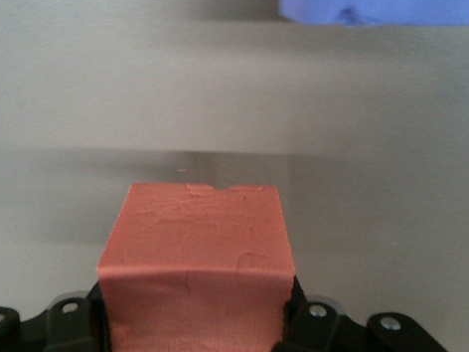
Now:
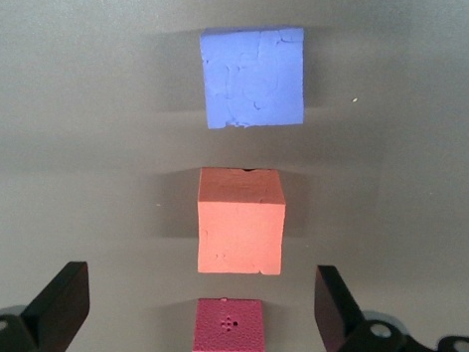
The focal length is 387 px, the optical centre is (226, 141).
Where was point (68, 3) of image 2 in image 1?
out of view
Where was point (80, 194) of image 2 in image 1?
[64, 146]
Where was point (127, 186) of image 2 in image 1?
[136, 138]
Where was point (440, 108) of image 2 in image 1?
out of view
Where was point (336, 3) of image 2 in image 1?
out of view
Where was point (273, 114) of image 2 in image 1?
[425, 5]
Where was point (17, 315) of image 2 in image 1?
on the gripper
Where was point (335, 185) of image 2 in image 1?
[451, 156]
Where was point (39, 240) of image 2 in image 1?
[0, 211]
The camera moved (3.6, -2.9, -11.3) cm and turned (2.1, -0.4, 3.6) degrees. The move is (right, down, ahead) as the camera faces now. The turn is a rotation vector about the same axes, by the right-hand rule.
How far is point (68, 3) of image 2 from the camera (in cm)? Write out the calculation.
Same point in image 1: out of view, so can't triangulate
Depth by eye ~ 27.7 cm
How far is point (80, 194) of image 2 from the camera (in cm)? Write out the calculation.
Same point in image 1: (64, 146)
Lens distortion: small
Corrected for the turn = (64, 146) rotated by (-2.1, 0.4, -3.6) degrees = (68, 170)
Disparity in y = 170 - 194 = -24 px
Pixels from centre = 170 - 141 = 29 px
Depth = (focal length * move down - pixels from centre * move ahead) / disparity = (387 * (-2.9) - 29 * (-11.3)) / (-24) = (-1122.3 - (-327.7)) / (-24) = -794.6 / (-24) = 33.1 cm
